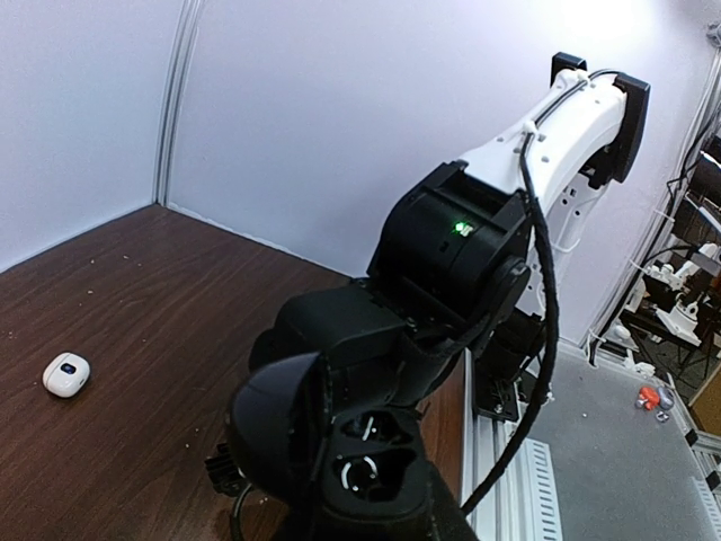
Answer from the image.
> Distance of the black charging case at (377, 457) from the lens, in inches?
2.7 inches
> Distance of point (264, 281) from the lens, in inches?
24.1 inches
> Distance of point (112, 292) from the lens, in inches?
17.9 inches
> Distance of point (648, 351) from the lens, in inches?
33.2 inches
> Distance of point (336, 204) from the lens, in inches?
28.3 inches
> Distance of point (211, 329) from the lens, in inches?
18.4 inches
